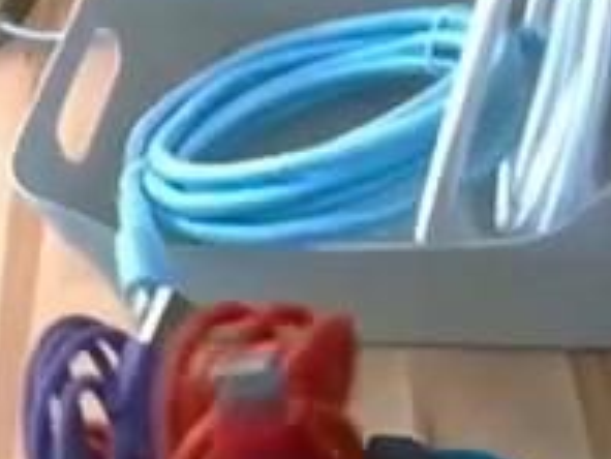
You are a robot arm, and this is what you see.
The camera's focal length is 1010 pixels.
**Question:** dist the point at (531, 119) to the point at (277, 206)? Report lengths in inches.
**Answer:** 2.7

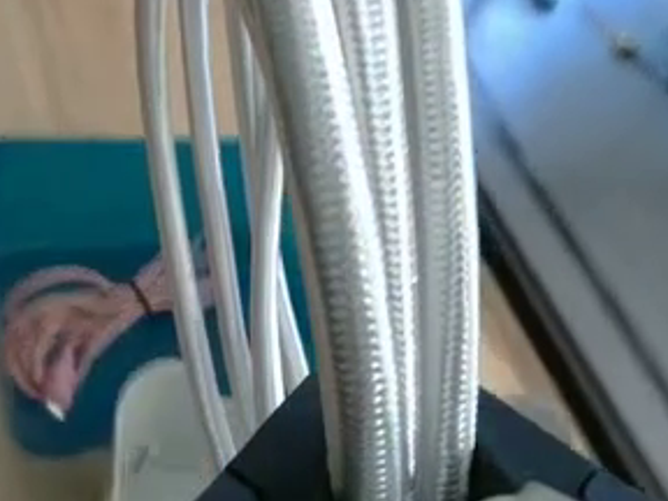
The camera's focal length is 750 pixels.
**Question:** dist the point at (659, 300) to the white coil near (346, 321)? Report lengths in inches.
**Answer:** 90.1

